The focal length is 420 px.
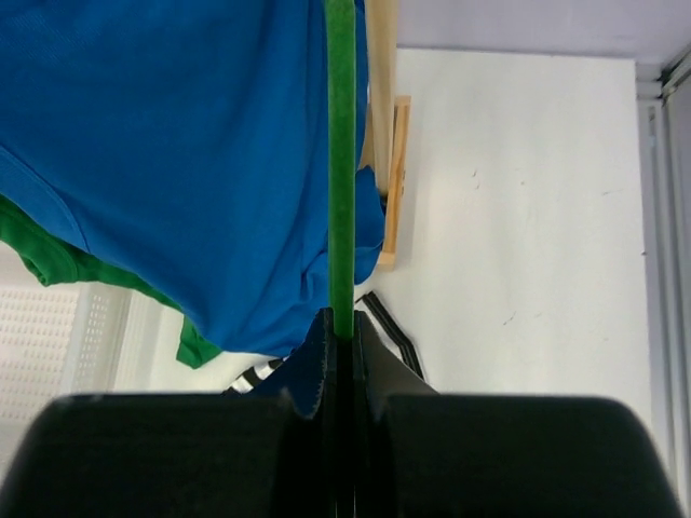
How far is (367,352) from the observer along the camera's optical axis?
10.1 centimetres

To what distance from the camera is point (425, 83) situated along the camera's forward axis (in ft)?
2.08

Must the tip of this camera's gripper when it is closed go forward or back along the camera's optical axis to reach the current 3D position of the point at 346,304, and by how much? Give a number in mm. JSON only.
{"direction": "back", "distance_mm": 33}

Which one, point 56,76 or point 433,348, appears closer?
point 56,76

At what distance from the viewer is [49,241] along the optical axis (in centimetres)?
32.0

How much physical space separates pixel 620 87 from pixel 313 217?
49.6 centimetres

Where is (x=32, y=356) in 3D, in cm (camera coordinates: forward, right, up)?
(57.5, -43.6, -12.8)

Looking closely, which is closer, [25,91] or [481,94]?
[25,91]

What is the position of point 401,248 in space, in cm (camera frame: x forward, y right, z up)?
(57.7, 7.0, 2.0)

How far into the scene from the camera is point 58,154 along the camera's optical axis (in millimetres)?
244

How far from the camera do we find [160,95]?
27.2 centimetres

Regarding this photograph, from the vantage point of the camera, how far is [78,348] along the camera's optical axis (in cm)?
47.2

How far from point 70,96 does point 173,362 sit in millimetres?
408

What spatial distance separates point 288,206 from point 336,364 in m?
0.36

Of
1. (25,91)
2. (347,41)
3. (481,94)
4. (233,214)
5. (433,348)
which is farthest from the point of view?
(481,94)

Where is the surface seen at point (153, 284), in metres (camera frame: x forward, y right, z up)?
(0.377, -0.175, -0.019)

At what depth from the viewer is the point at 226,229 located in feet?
1.33

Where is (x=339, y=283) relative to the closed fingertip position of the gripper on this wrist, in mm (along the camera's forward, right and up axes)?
(-36, -1, 14)

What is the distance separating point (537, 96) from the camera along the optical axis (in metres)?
0.61

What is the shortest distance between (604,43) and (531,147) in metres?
0.19

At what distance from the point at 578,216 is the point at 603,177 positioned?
69mm

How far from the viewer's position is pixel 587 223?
565 mm

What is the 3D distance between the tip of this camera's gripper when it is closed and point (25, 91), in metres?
0.21

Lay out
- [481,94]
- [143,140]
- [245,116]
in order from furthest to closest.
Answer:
[481,94] > [245,116] > [143,140]

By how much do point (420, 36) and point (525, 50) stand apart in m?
0.16

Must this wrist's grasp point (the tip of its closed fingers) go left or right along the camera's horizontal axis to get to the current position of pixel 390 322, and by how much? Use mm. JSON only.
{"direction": "right", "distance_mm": 54}

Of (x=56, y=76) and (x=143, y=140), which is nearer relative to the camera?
(x=56, y=76)
